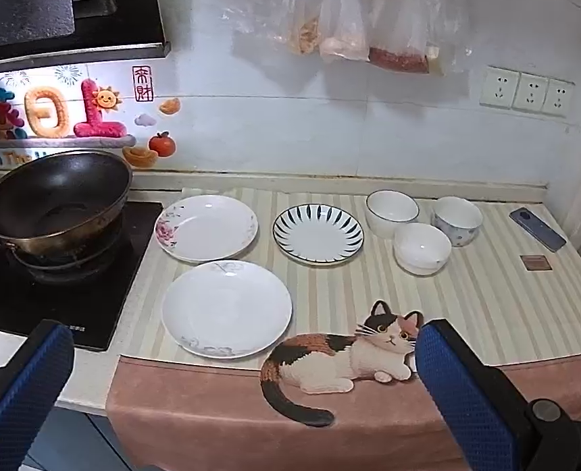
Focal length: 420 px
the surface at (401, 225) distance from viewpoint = 30.9 in
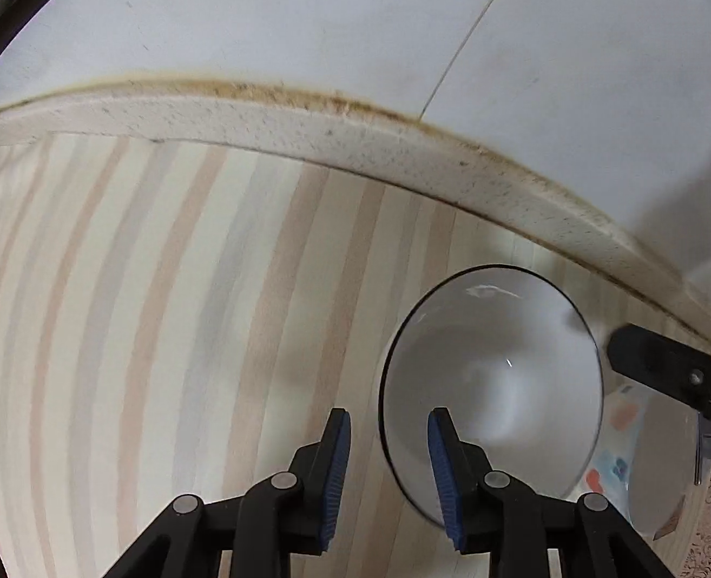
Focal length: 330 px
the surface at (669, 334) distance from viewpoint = 9.2 in
